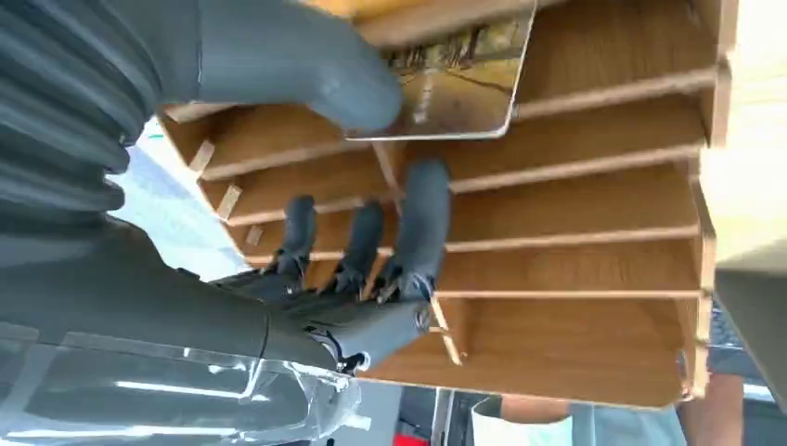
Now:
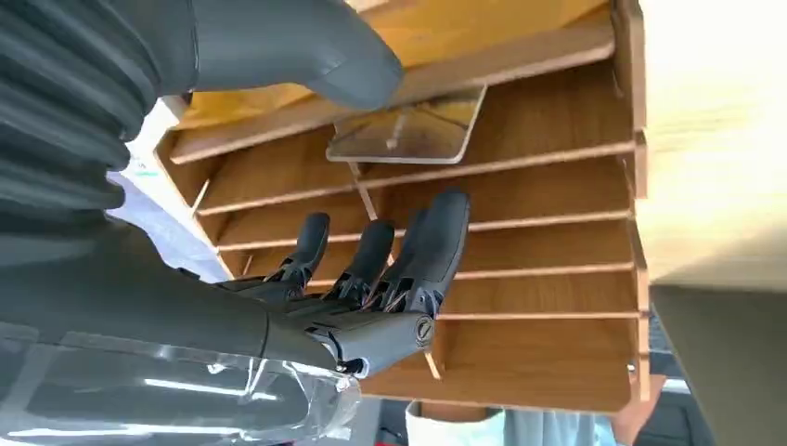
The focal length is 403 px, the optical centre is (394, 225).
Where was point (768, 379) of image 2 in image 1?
out of view
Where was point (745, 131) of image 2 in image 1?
out of view
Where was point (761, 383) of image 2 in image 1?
out of view
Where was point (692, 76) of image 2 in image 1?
out of view
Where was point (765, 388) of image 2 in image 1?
out of view
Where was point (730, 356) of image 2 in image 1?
out of view
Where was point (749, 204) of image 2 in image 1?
out of view
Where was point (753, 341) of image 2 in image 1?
out of view
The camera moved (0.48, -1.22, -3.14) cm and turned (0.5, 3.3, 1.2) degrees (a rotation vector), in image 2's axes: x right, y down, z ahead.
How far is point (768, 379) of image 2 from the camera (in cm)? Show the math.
Match in image 1: out of view, so can't triangulate
Depth ≈ 26.0 cm
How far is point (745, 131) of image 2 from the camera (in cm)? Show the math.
Match in image 1: out of view, so can't triangulate
Depth ≈ 21.7 cm
